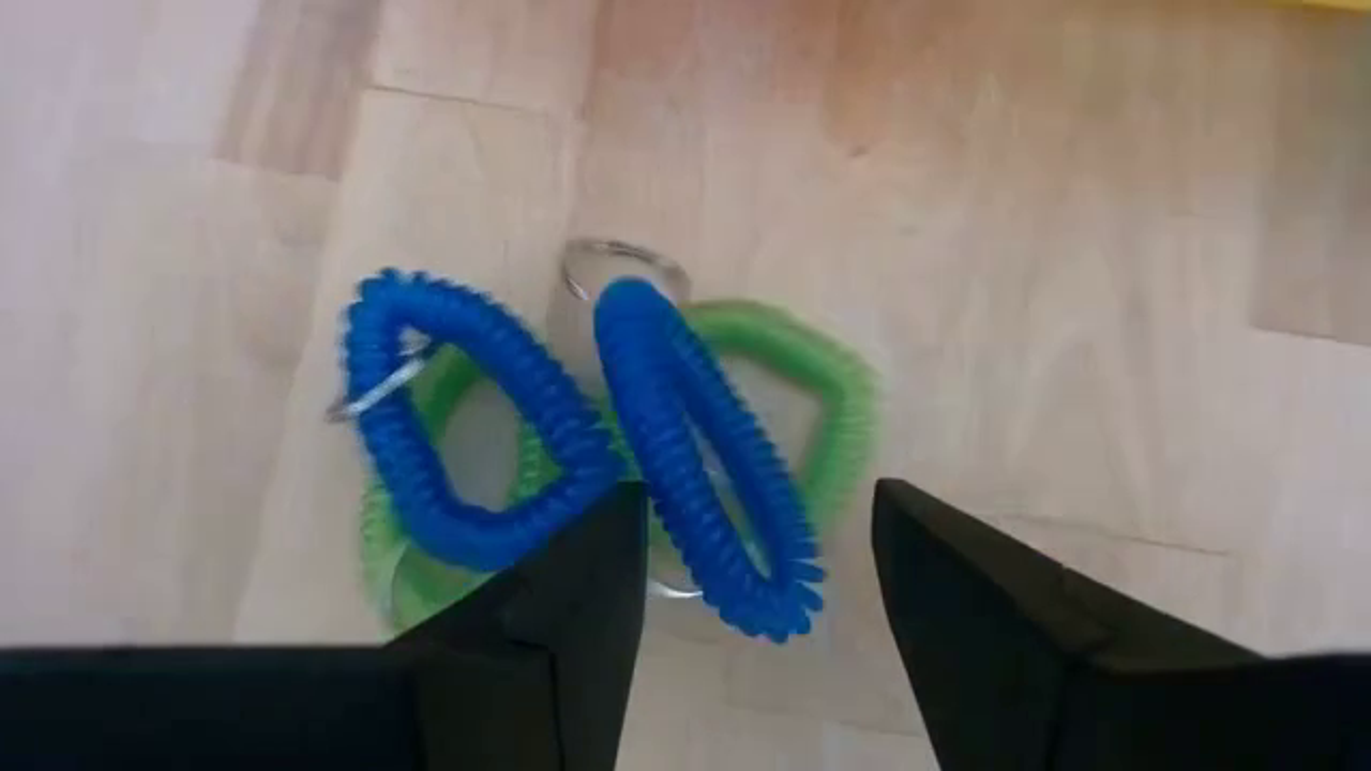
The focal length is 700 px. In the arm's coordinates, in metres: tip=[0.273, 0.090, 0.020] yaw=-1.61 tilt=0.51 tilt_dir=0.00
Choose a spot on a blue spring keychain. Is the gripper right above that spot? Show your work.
Blue spring keychain: at (697, 463)
Going straight down, the gripper lands at: (756, 509)
Error right in the picture ≈ -0.010 m
Error up in the picture ≈ 0.008 m
Picture right, in the arm's axes = (cos(yaw), sin(yaw)) = (cos(-1.61), sin(-1.61)) = (-0.039, -0.999)
Picture up, in the arm's axes = (-sin(yaw), cos(yaw)) = (0.999, -0.039)
Move = error right × picture right + error up × picture up = -0.010 × (-0.039, -0.999) + 0.008 × (0.999, -0.039) = (0.008, 0.010) m
Goal = tip + move = (0.273, 0.090) + (0.008, 0.010) = (0.281, 0.100) m
Distance to move = √(0.008² + 0.010²) = 0.013 m
Lined up (within 0.02 m)? 0.013 < 0.02, so yes
